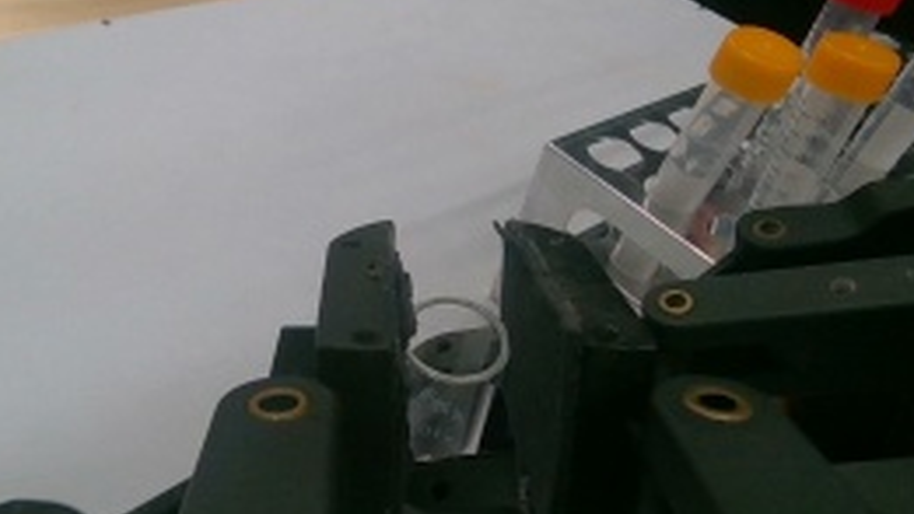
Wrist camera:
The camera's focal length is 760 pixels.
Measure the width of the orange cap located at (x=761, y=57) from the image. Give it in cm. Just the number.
2
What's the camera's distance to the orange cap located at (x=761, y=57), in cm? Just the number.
19
